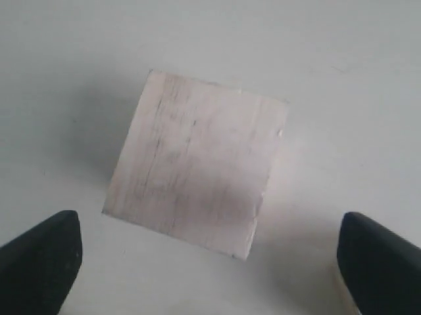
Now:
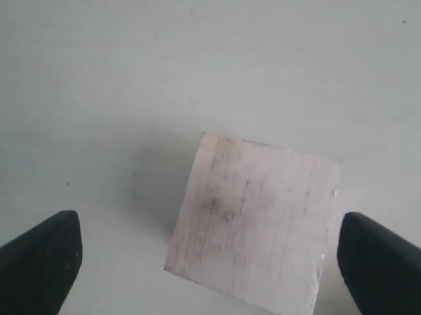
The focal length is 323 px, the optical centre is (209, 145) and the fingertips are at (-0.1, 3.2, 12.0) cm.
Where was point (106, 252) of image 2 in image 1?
[43, 204]
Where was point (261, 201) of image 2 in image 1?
[207, 141]
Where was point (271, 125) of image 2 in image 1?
[222, 74]
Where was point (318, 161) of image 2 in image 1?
[266, 101]
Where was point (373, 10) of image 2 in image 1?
out of view
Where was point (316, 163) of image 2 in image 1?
[263, 104]
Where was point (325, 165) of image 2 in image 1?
[272, 106]
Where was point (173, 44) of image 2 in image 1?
out of view
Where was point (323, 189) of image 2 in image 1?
[269, 129]
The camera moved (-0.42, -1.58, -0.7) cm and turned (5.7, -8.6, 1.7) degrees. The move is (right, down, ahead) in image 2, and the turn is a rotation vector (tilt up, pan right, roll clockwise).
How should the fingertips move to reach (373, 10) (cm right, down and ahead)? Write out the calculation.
Same point in image 1: out of view, so can't triangulate
Estimated depth ≈ 25.9 cm
Right of the camera ≈ 12.9 cm
Down from the camera ≈ -10.7 cm
Offset = (right, down, depth) - fingertips = (12.9, -10.7, 25.9) - (-0.1, 3.2, 12.0) = (13.0, -13.9, 13.9) cm
If I closed now, would that point be between the fingertips? no
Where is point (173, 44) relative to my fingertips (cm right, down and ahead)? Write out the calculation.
Same point in image 1: out of view, so can't triangulate
Estimated depth ≈ 30.8 cm
Right of the camera = (x - centre x) * depth / focal length = (173 - 209) * 30.8 / 323 = -3.4 cm
Down from the camera = (y - centre y) * depth / focal length = (44 - 145) * 30.8 / 323 = -9.6 cm
Offset = (right, down, depth) - fingertips = (-3.4, -9.6, 30.8) - (-0.1, 3.2, 12.0) = (-3.3, -12.8, 18.8) cm
If I closed now, would that point be between the fingertips? no
